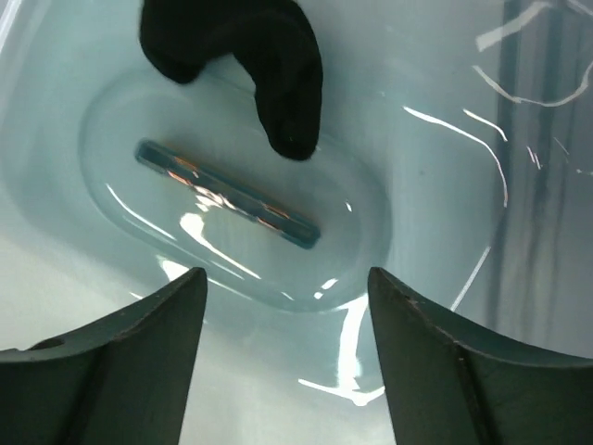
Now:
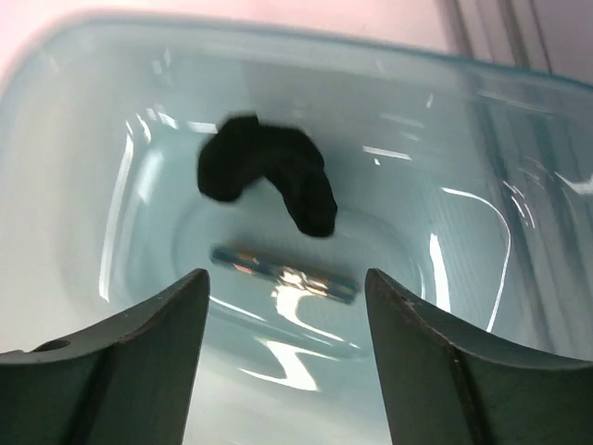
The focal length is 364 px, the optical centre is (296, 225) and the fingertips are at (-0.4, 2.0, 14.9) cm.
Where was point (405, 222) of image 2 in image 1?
[392, 169]
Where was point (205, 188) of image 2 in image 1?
[153, 48]
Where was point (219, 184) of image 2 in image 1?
[180, 46]
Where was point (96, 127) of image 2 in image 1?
out of view
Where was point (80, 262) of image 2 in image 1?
out of view
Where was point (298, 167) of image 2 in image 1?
[301, 45]
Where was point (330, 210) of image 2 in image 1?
[316, 128]
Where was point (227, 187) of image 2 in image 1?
[190, 54]
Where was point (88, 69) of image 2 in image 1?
out of view
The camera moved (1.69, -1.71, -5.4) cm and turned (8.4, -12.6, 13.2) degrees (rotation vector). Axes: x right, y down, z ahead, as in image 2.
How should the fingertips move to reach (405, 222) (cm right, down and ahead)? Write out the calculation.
Same point in image 1: (392, 169)
Lens distortion: small
Corrected for the turn = (392, 169) rotated by (-8.4, 12.6, -13.2) degrees = (471, 189)
Disparity in x = 471 − 405 = 66 px
Pixels from centre = 471 − 296 = 175 px
Depth = (focal length × move right − pixels from centre × move ahead) / disparity = (364 × 1.69 − 175 × (-5.4)) / 66 = (615.16 − (-945)) / 66 = 1560.16 / 66 = 23.6 cm
Right of the camera = (x − centre x) × depth / focal length = (405 − 296) × 23.6 / 364 = 7.1 cm
Down from the camera = (y − centre y) × depth / focal length = (222 − 225) × 23.6 / 364 = -0.2 cm
Offset = (right, down, depth) − fingertips = (7.1, -0.2, 23.6) − (-0.4, 2.0, 14.9) = (7.5, -2.2, 8.7) cm
Between the fingers? no
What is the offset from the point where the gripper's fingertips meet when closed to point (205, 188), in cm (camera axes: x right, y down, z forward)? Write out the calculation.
Same point in image 1: (153, 48)
Lens distortion: small
Corrected for the turn = (153, 48) rotated by (-8.4, 12.6, -13.2) degrees = (217, 143)
Disparity in y = 143 − 188 = -45 px
Pixels from centre = 143 − 225 = -82 px
Depth = (focal length × move down − pixels from centre × move ahead) / disparity = (364 × (-1.71) − (-82) × (-5.4)) / (-45) = (-622.44 − 442.8) / (-45) = -1065.24 / (-45) = 23.7 cm
Right of the camera = (x − centre x) × depth / focal length = (205 − 296) × 23.7 / 364 = -5.9 cm
Down from the camera = (y − centre y) × depth / focal length = (188 − 225) × 23.7 / 364 = -2.4 cm
Offset = (right, down, depth) − fingertips = (-5.9, -2.4, 23.7) − (-0.4, 2.0, 14.9) = (-5.5, -4.4, 8.8) cm
Between the fingers? no
